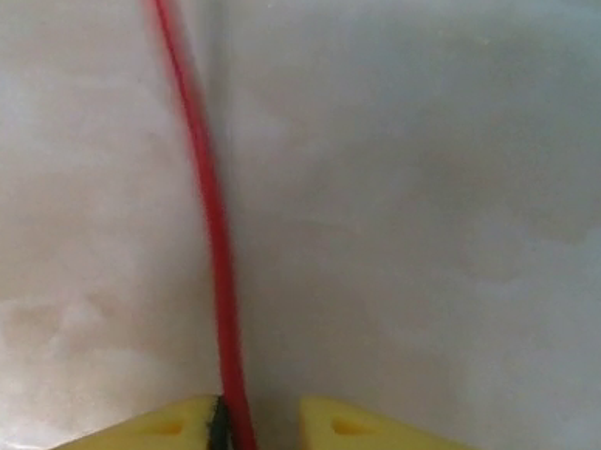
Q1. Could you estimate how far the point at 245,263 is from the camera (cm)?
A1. 9.3cm

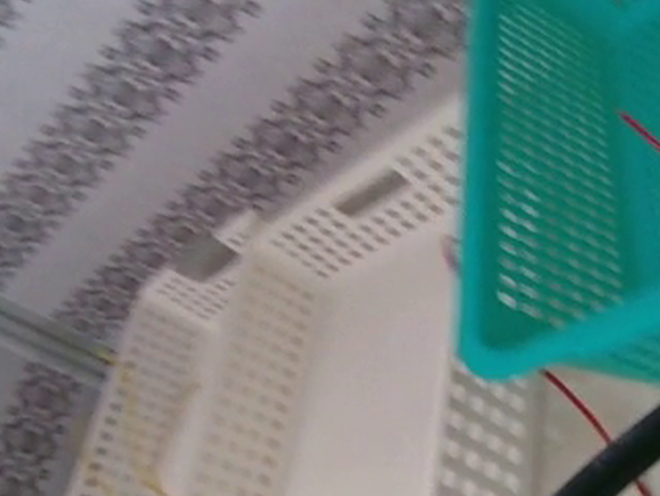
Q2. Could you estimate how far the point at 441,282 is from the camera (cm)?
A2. 56.2cm

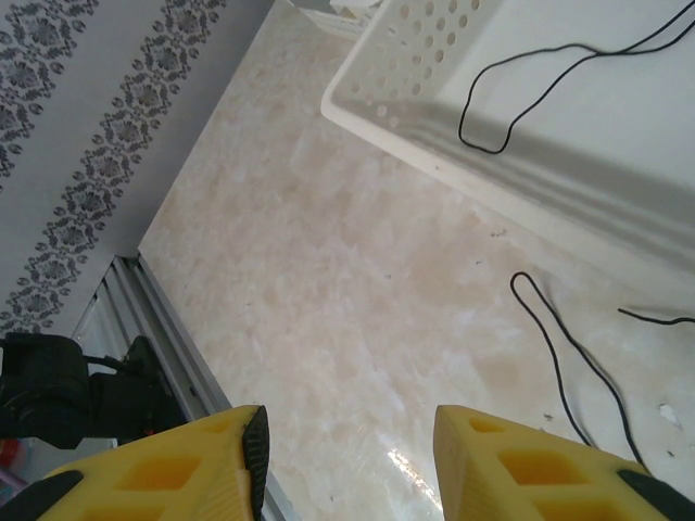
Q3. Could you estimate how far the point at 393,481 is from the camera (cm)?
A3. 26.0cm

